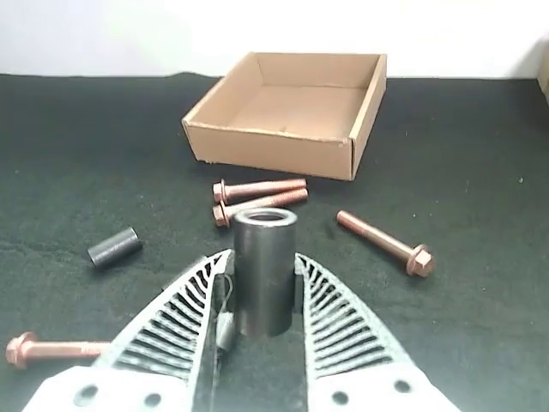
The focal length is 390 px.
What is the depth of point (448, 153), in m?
0.332
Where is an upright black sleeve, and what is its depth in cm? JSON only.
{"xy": [264, 270], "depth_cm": 11.9}
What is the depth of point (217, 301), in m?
0.114
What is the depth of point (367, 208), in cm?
29.4
